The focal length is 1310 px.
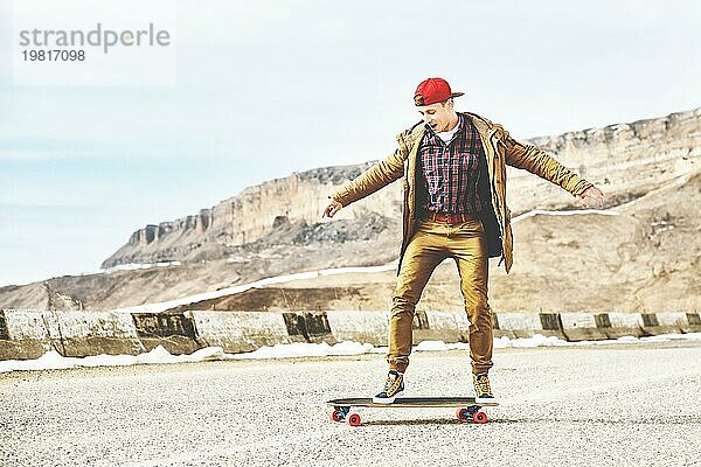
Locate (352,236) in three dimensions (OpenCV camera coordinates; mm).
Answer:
(59, 99, 44438)

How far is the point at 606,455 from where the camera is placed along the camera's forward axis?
5.96 meters

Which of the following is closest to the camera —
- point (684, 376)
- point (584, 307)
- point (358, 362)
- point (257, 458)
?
point (257, 458)

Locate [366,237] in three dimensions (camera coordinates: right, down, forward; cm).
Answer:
(53, 14, 4397)

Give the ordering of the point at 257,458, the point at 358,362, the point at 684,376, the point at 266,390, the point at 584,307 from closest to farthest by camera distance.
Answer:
1. the point at 257,458
2. the point at 266,390
3. the point at 684,376
4. the point at 358,362
5. the point at 584,307

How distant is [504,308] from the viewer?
113ft

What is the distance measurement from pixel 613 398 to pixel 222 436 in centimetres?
331

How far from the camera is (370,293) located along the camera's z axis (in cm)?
3391

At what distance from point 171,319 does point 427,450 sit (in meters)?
7.06

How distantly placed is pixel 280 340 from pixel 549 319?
6.69m

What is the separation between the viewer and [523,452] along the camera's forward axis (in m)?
6.06

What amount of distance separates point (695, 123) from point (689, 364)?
3421 cm

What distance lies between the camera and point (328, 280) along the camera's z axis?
36.6 metres

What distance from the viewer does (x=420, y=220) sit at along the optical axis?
24.3 ft

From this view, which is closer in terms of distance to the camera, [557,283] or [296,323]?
[296,323]

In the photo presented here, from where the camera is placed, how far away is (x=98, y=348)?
11891 millimetres

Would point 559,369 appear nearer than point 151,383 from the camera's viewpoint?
No

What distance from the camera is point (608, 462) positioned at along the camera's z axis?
576 centimetres

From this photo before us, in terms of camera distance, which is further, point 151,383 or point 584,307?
point 584,307

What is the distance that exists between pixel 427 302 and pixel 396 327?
26691 mm

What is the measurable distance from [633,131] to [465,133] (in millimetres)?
41292

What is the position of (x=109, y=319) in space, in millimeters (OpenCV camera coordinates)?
(-2232, 794, 12164)

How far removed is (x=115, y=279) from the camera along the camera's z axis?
44281 millimetres
